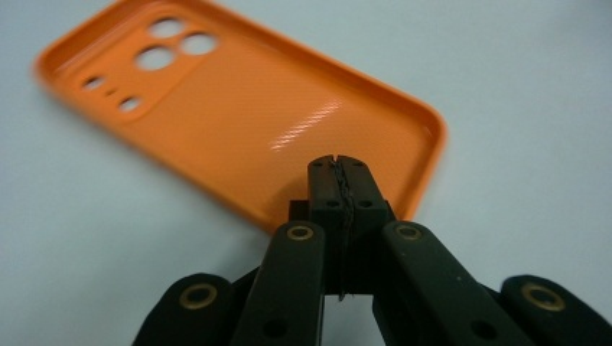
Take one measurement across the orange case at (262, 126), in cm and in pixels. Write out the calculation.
True size ~ 16.2 cm
Opposite edges: (67, 34), (418, 201)
Size in the image = sqrt((418 - 67)**2 + (201 - 34)**2) = 389 px
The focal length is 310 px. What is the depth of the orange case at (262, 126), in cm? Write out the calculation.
Depth = focal length * true size / size in the image = 310 * 16.2 / 389 = 12.9 cm
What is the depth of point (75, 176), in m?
0.114
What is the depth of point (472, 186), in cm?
12.1
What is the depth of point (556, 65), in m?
0.156
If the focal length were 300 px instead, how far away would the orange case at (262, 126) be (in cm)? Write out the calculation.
Depth = focal length * true size / size in the image = 300 * 16.2 / 389 = 12.5 cm
